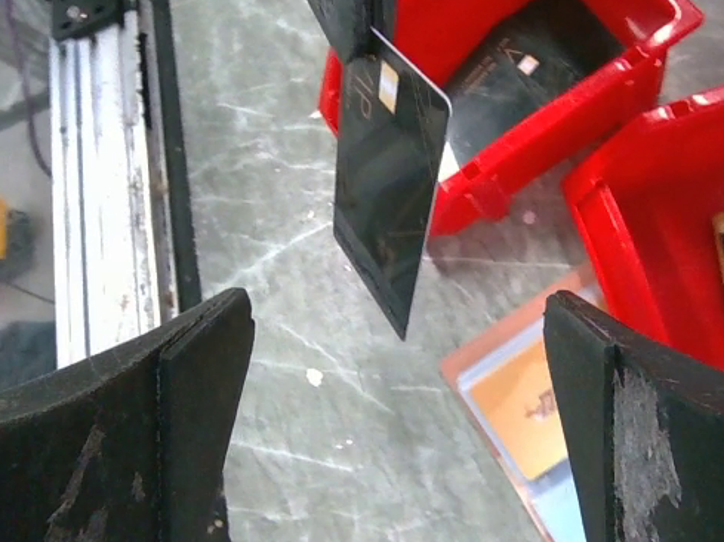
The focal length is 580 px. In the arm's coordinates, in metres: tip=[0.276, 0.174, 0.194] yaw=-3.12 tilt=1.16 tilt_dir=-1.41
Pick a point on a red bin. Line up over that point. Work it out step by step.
Red bin: pixel (587, 117)
Going straight down, the gripper lands at: (512, 343)
Offset right in the image ~ 0.047 m
Offset up in the image ~ 0.104 m
Image right, in the arm's axes = (cos(yaw), sin(yaw)) = (cos(-3.12), sin(-3.12)) = (-1.000, -0.022)
Image up, in the arm's axes = (-sin(yaw), cos(yaw)) = (0.022, -1.000)
Move = offset right * image right + offset up * image up = 0.047 * (-1.000, -0.022) + 0.104 * (0.022, -1.000) = (-0.045, -0.105) m
New position = tip + move = (0.276, 0.174) + (-0.045, -0.105) = (0.231, 0.069) m
Distance to move = sqrt((-0.045)**2 + (-0.105)**2) = 0.114 m
Already lined up (within 0.02 m)? 0.114 >= 0.02, so no
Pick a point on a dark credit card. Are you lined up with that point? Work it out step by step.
Dark credit card: pixel (391, 199)
Going straight down, the gripper lands at: (512, 343)
Offset right in the image ~ -0.006 m
Offset up in the image ~ 0.028 m
Image right, in the arm's axes = (cos(yaw), sin(yaw)) = (cos(-3.12), sin(-3.12)) = (-1.000, -0.022)
Image up, in the arm's axes = (-sin(yaw), cos(yaw)) = (0.022, -1.000)
Move = offset right * image right + offset up * image up = -0.006 * (-1.000, -0.022) + 0.028 * (0.022, -1.000) = (0.007, -0.028) m
New position = tip + move = (0.276, 0.174) + (0.007, -0.028) = (0.283, 0.146) m
Distance to move = sqrt(0.007**2 + (-0.028)**2) = 0.029 m
Lined up (within 0.02 m)? 0.029 >= 0.02, so no
